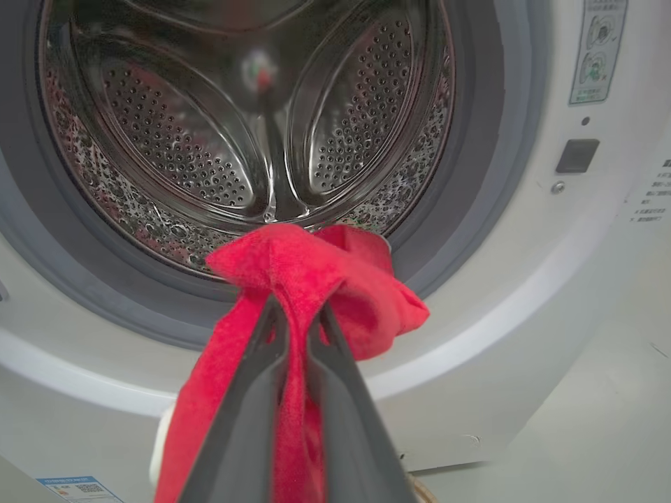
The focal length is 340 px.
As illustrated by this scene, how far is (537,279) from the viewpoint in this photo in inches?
10.94

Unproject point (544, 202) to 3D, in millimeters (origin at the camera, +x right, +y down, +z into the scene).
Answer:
(139, -32, 240)

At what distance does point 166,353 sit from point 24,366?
105 millimetres

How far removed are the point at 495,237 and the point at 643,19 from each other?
0.14m

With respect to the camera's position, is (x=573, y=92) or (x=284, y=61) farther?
(x=284, y=61)

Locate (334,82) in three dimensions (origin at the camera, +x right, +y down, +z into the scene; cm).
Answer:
(-0.2, -23.8, 48.8)

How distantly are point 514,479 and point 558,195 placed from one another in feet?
1.65

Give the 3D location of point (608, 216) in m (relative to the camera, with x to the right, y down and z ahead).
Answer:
(0.186, -0.024, 0.246)

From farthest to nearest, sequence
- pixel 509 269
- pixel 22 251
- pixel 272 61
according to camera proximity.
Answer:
pixel 272 61, pixel 509 269, pixel 22 251

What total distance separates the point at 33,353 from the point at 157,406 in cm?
10.8

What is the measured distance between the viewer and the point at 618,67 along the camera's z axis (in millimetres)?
195

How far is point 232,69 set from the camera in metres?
0.45

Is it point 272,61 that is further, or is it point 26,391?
point 272,61

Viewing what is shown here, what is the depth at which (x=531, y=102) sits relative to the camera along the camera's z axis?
7.96 inches

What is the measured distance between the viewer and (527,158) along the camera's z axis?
0.734ft

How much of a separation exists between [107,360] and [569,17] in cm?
37.0

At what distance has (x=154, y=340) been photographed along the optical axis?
26.2 centimetres

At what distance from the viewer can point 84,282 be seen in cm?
21.7

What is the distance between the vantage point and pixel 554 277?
27.6 centimetres

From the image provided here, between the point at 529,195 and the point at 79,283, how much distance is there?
311mm

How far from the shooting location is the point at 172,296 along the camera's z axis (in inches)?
10.20

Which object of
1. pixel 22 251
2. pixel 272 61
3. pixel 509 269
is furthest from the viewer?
pixel 272 61

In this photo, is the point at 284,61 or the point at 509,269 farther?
the point at 284,61
